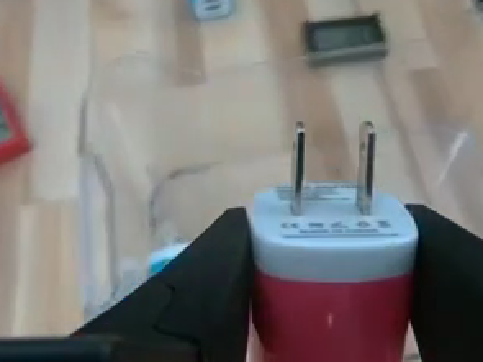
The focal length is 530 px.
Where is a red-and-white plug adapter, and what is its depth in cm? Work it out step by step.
Location: (331, 307)
Opposite edges: (256, 271), (413, 266)
Apparent size = √((413 − 256)² + (271 − 266)²) = 157 px
Physical size ≈ 2.7 cm
Distance from the camera = focal length × physical size / apparent size = 530 × 2.7 / 157 = 9.1 cm
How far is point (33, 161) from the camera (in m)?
0.363
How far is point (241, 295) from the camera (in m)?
0.083
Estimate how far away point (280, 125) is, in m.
0.383
